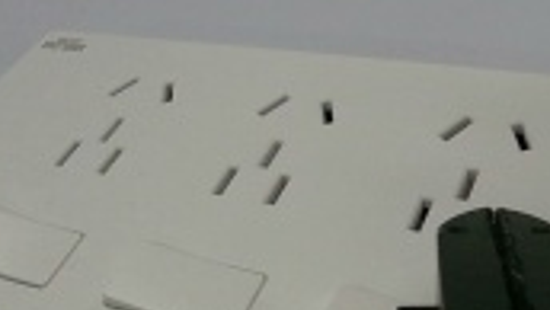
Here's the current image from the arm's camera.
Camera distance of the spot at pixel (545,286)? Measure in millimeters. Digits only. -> 75
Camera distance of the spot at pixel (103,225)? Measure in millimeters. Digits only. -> 152
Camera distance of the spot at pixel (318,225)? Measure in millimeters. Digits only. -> 133
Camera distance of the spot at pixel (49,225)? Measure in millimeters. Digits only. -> 158
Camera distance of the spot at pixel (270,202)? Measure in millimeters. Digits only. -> 142
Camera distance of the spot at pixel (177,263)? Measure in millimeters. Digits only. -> 138
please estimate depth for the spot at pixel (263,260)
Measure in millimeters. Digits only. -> 131
